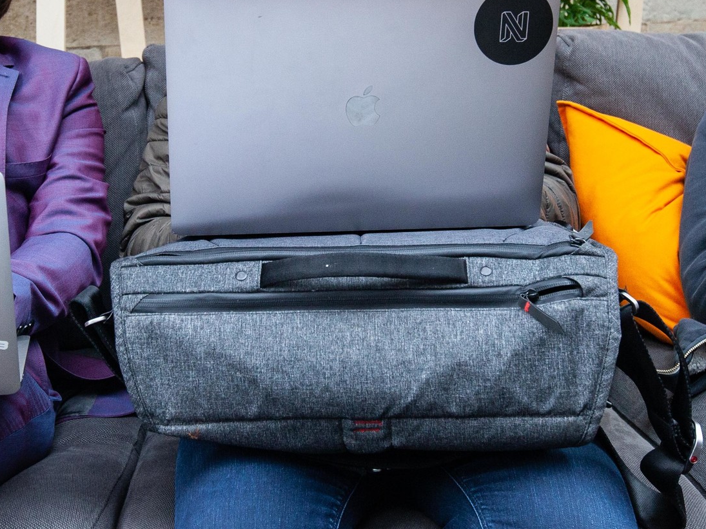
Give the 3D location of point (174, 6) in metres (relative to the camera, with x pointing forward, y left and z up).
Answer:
(0.88, 0.16, 0.23)

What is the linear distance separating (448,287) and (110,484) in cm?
48

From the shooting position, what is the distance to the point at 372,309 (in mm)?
875

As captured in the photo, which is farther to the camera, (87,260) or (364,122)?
(87,260)

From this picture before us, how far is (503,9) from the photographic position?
0.90 m

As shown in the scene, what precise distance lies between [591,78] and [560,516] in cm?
86

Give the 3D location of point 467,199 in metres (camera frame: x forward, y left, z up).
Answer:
(0.97, -0.11, 0.06)

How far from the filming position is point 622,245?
1.44 m

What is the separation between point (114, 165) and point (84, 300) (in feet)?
1.75

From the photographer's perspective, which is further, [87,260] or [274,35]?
[87,260]

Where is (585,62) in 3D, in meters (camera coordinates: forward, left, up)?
(1.60, -0.37, 0.33)

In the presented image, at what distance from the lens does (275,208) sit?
37.1 inches

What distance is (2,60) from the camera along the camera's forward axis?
4.42 feet

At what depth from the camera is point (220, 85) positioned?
2.93 feet

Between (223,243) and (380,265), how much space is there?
168 millimetres

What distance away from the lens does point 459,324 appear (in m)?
0.87

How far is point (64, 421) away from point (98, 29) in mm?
1292

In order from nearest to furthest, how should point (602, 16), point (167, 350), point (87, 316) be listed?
point (167, 350), point (87, 316), point (602, 16)

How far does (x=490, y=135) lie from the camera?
942 mm

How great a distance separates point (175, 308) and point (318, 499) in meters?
0.25

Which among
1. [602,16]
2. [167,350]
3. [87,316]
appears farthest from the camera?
[602,16]

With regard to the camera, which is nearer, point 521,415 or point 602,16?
point 521,415

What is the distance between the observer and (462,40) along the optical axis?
2.96ft
